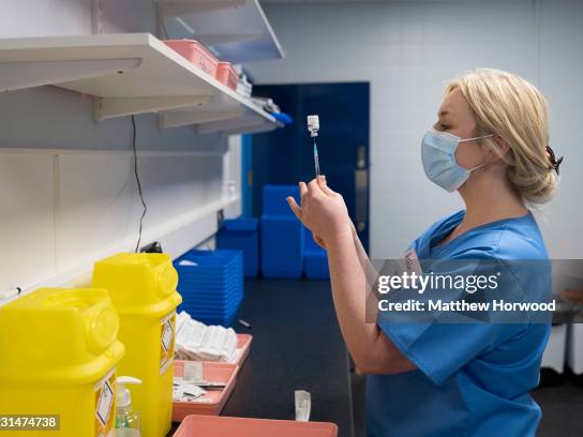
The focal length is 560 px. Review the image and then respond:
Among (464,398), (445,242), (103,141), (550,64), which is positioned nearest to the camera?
(464,398)

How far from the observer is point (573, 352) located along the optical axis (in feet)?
11.3

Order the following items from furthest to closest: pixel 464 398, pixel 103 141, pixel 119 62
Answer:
pixel 103 141 > pixel 464 398 > pixel 119 62

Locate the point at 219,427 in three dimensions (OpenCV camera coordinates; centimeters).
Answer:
(-15, 45, 119)

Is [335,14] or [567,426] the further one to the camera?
[335,14]

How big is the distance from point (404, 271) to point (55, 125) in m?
0.90

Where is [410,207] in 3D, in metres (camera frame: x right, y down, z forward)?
(0.93, -0.09, 4.33)

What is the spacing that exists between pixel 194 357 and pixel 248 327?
0.52 m

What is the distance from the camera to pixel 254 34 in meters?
2.40

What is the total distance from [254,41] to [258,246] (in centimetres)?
108

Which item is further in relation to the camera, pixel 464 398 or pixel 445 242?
pixel 445 242

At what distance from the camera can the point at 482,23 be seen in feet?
13.6

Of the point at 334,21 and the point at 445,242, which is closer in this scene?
the point at 445,242

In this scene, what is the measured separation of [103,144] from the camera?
5.32ft

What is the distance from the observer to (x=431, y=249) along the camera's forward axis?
4.48 feet

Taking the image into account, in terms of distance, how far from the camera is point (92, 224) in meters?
1.56

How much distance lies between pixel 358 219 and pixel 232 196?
3.76 feet

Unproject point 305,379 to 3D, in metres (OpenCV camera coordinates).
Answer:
(0.04, 0.45, 1.56)

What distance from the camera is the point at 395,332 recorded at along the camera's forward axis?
107cm

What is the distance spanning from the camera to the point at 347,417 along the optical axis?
132cm

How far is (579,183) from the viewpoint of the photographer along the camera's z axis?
13.7 ft

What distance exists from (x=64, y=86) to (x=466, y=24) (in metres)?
3.57

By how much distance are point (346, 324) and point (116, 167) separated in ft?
3.14
